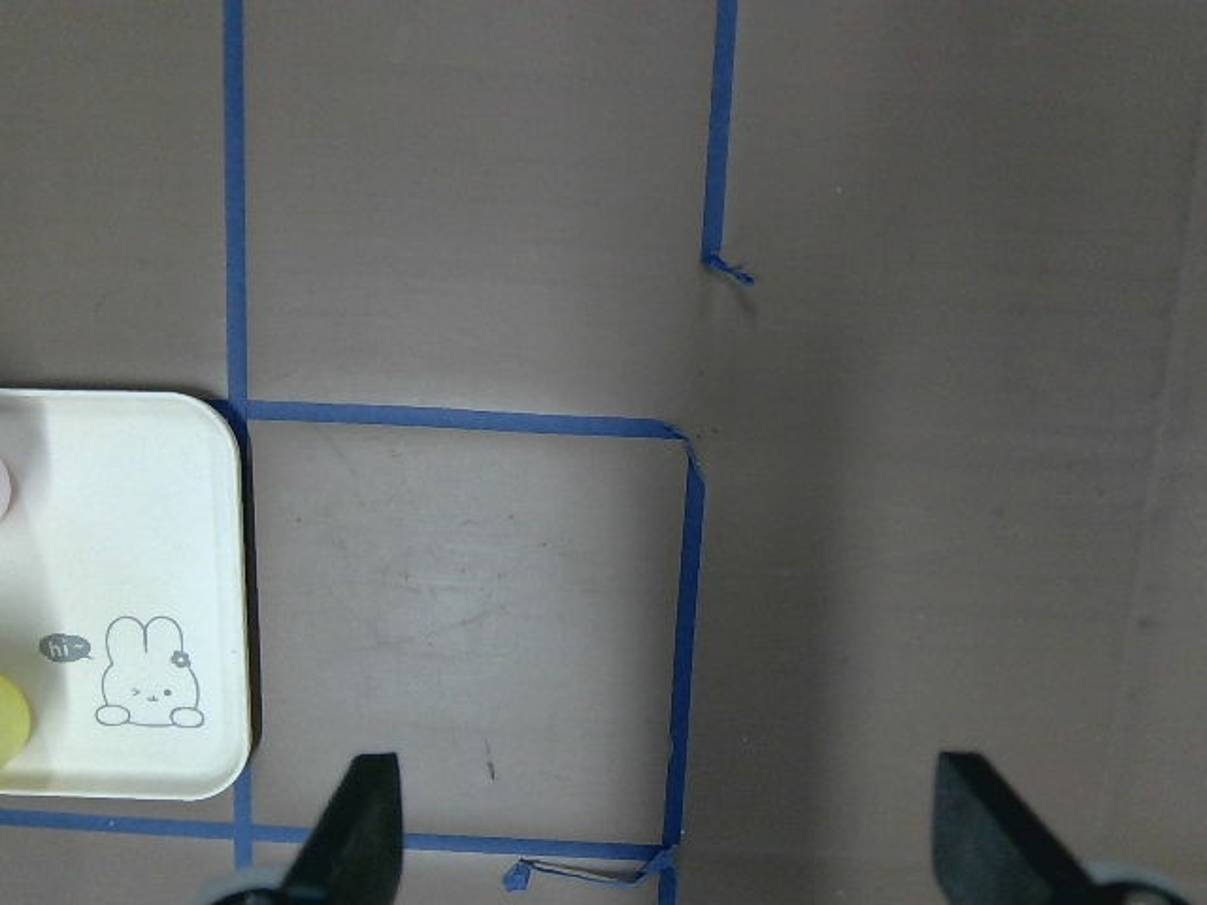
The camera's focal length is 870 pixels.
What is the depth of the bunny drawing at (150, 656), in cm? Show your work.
Actual size ≈ 6.0 cm
Endpoints: (149, 724), (152, 618)
Size in pixels = √((152 - 149)² + (724 - 618)²) = 106 px
Distance = focal length × actual size / size in pixels = 870 × 6.0 / 106 = 49.2 cm
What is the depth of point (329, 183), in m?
0.44
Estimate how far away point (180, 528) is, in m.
0.46
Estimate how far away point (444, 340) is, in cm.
44.8
